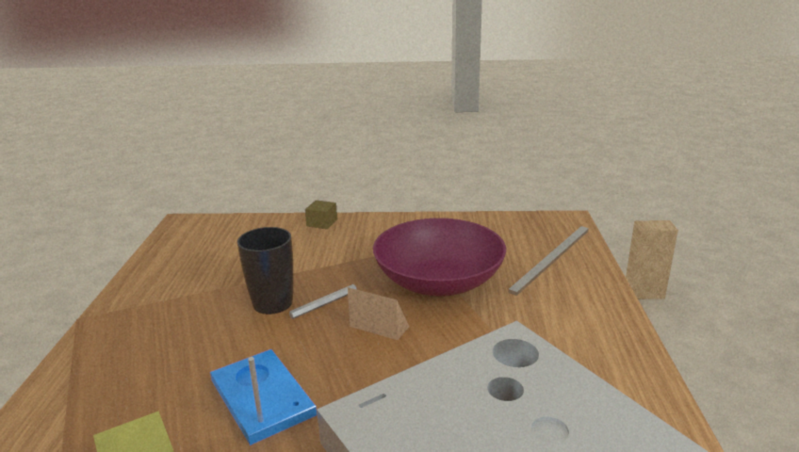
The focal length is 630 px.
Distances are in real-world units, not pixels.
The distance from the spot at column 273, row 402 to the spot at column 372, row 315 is 13.5 cm.
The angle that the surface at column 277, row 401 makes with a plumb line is 90°.
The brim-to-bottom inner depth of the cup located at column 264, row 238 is 7.1 cm.
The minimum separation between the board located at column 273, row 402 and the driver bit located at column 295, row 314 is 6.2 cm.
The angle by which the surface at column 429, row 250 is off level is 37°.
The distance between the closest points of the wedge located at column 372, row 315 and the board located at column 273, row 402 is 8.5 cm.
